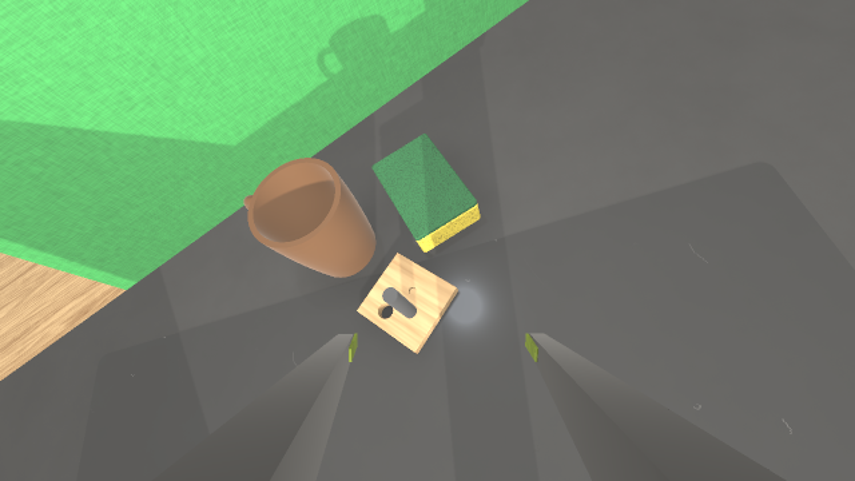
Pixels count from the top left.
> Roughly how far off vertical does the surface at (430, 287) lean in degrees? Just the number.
90
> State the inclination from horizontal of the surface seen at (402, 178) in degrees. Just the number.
0
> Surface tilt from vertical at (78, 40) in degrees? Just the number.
0
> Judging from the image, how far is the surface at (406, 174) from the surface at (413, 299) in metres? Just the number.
0.122
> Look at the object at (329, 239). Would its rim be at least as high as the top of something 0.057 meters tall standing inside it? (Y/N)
Y.
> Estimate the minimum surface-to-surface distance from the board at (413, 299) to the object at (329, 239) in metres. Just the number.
0.024
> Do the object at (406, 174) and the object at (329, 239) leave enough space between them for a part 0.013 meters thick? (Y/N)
Y.
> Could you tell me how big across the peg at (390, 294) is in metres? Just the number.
0.013
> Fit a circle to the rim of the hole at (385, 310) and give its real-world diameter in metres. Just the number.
0.015
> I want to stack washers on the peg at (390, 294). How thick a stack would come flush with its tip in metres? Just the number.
0.055
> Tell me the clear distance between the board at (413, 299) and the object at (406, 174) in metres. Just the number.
0.015
